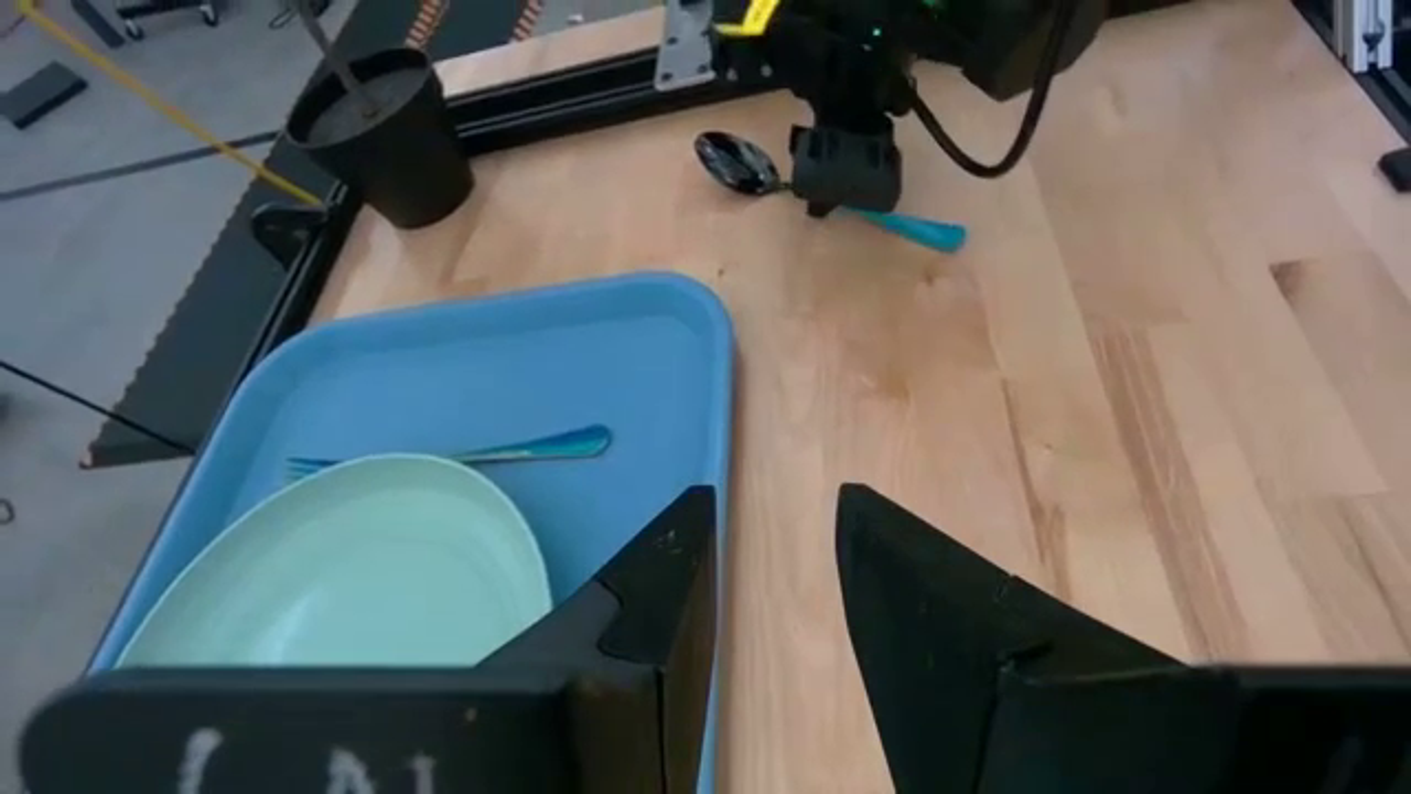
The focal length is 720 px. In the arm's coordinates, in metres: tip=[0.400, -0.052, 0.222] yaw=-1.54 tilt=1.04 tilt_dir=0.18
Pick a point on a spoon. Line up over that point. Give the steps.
Spoon: pixel (737, 162)
Going straight down, the gripper lands: below the picture
Offset right in the picture ≈ -0.038 m
Offset up in the picture ≈ 0.384 m
Picture right, in the arm's axes = (cos(yaw), sin(yaw)) = (cos(-1.54), sin(-1.54)) = (0.031, -1.000)
Picture up, in the arm's axes = (-sin(yaw), cos(yaw)) = (1.000, 0.031)
Move = offset right · picture right + offset up · picture up = -0.038 · (0.031, -1.000) + 0.384 · (1.000, 0.031) = (0.383, 0.050) m
Target = tip + move = (0.400, -0.052) + (0.383, 0.050) = (0.783, -0.002) m
Length of the move = √(0.383² + 0.050²) = 0.386 m
Already lined up (within 0.02 m)? 0.386 ≥ 0.02, so no
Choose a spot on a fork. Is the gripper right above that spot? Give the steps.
Fork: pixel (585, 442)
Going straight down, the gripper lands: below the picture
Offset right in the picture ≈ -0.139 m
Offset up in the picture ≈ 0.187 m
Picture right, in the arm's axes = (cos(yaw), sin(yaw)) = (cos(-1.54), sin(-1.54)) = (0.031, -1.000)
Picture up, in the arm's axes = (-sin(yaw), cos(yaw)) = (1.000, 0.031)
Move = offset right · picture right + offset up · picture up = -0.139 · (0.031, -1.000) + 0.187 · (1.000, 0.031) = (0.183, 0.145) m
Target = tip + move = (0.400, -0.052) + (0.183, 0.145) = (0.583, 0.093) m
Length of the move = √(0.183² + 0.145²) = 0.233 m
Lined up (within 0.02 m)? 0.233 ≥ 0.02, so no
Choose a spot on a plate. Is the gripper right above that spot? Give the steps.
Plate: pixel (375, 572)
Going straight down, the gripper lands: below the picture
Offset right in the picture ≈ -0.261 m
Offset up in the picture ≈ 0.122 m
Picture right, in the arm's axes = (cos(yaw), sin(yaw)) = (cos(-1.54), sin(-1.54)) = (0.031, -1.000)
Picture up, in the arm's axes = (-sin(yaw), cos(yaw)) = (1.000, 0.031)
Move = offset right · picture right + offset up · picture up = -0.261 · (0.031, -1.000) + 0.122 · (1.000, 0.031) = (0.114, 0.265) m
Target = tip + move = (0.400, -0.052) + (0.114, 0.265) = (0.514, 0.213) m
Length of the move = √(0.114² + 0.265²) = 0.288 m
Lined up (within 0.02 m)? 0.288 ≥ 0.02, so no
